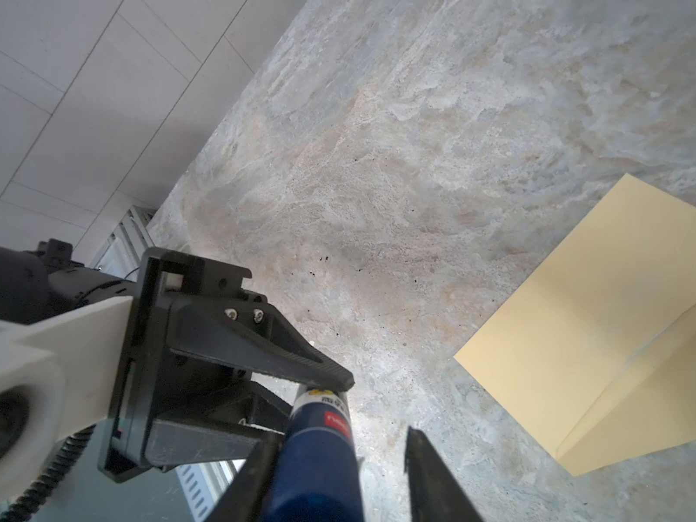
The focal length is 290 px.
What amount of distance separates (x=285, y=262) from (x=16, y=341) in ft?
1.086

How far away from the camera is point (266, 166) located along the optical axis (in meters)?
0.474

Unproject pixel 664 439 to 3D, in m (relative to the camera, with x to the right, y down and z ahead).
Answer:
(0.243, 0.128, 0.221)

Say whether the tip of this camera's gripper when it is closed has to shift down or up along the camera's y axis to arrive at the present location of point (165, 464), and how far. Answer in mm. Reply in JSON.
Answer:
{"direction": "down", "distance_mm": 27}

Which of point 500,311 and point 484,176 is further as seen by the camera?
point 484,176

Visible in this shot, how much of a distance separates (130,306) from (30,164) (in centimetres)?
55.8

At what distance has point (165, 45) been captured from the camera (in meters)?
0.500

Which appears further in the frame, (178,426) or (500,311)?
(500,311)

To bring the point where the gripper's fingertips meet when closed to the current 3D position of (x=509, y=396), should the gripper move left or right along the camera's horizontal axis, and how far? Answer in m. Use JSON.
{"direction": "right", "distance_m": 0.151}

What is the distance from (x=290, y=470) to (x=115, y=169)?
66.6cm

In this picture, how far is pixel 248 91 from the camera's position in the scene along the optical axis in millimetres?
542

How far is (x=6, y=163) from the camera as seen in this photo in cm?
45.5

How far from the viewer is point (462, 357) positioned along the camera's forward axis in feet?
0.949

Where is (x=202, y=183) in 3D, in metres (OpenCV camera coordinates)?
(-0.264, -0.128, 0.532)

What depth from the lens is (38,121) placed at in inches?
17.83

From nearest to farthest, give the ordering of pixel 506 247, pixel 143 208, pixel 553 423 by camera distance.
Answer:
1. pixel 553 423
2. pixel 506 247
3. pixel 143 208

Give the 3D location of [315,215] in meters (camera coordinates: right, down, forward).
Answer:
(-0.047, -0.056, 0.410)

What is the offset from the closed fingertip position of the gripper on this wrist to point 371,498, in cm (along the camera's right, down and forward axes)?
(2.7, 17.4, 19.9)

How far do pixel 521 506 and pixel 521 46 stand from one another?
0.440 meters

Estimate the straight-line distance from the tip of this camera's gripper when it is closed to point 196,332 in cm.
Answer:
7.5

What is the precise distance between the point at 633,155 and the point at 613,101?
0.057m

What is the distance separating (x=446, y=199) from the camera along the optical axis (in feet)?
1.120

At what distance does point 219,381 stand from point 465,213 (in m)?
0.287

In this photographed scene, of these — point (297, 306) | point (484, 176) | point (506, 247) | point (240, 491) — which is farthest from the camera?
point (297, 306)

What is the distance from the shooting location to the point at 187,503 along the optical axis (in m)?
0.365

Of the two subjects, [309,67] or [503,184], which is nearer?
[503,184]

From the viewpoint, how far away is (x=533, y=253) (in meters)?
0.292
